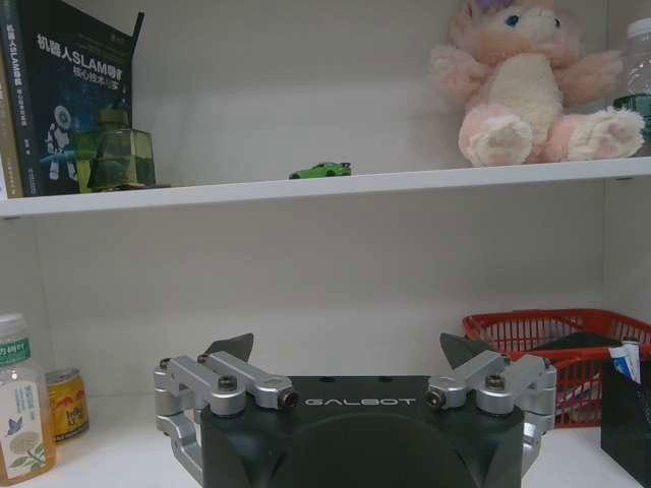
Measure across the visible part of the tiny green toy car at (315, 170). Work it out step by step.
Actual size ≈ 7.3 cm
Opposite edges: (295, 172), (350, 167)
Size in pixels = √((350 - 295)² + (172 - 167)²) = 55 px
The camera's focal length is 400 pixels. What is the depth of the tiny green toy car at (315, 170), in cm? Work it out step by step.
Depth = focal length × actual size / size in pixels = 400 × 7.3 / 55 = 53.1 cm
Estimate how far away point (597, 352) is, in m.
0.489
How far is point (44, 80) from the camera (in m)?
0.494
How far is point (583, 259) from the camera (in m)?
0.668
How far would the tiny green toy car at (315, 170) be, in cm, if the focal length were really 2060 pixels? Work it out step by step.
Depth = focal length × actual size / size in pixels = 2060 × 7.3 / 55 = 273.4 cm
